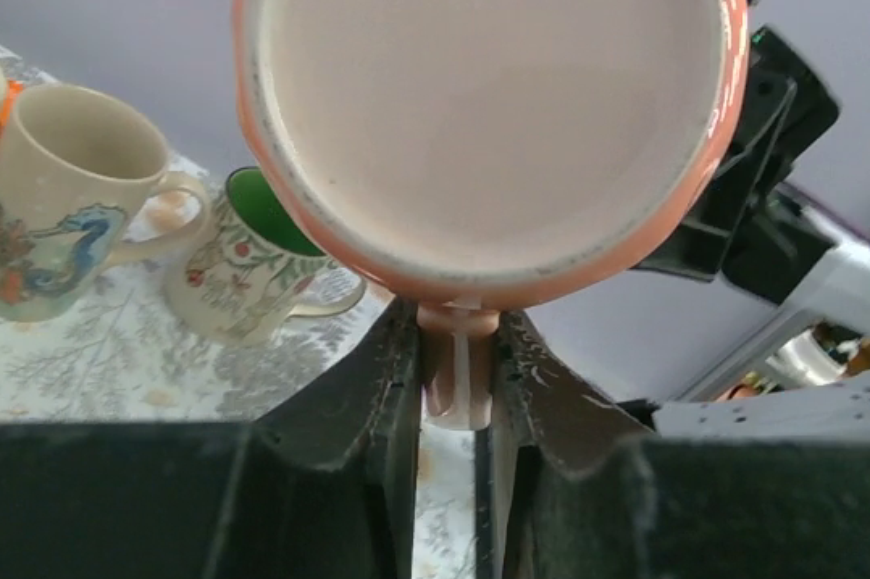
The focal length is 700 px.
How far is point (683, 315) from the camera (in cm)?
88.6
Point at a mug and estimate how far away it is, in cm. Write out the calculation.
Pixel: (75, 223)
Edge pixels: (14, 107), (102, 270)
Apparent size = sqrt((102 - 14)^2 + (270 - 107)^2) = 185 px
Actual size: about 11.6 cm
Distance = focal length * actual size / apparent size = 700 * 11.6 / 185 = 43.9 cm
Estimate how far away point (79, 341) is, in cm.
47.6
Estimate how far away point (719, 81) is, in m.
0.101
